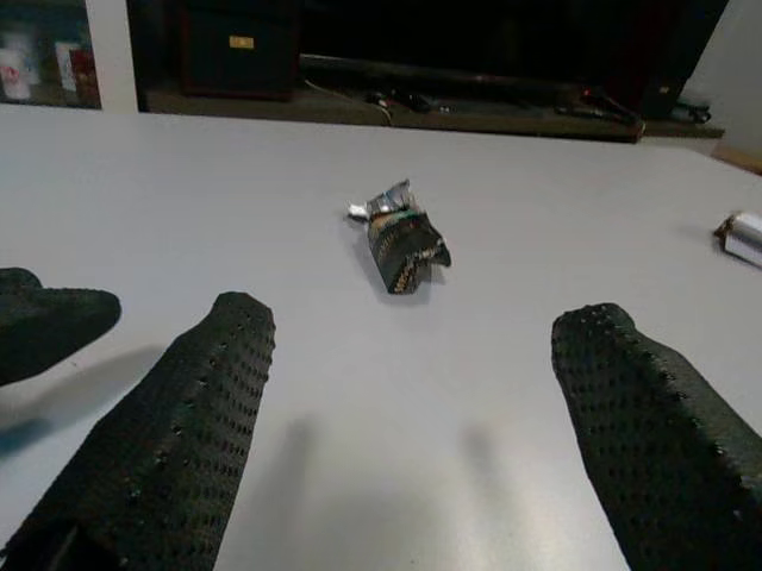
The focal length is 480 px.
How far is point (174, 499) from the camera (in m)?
0.06
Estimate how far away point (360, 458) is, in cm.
18.6
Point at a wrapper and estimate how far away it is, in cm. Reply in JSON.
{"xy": [404, 239], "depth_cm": 30.5}
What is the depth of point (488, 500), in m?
0.18
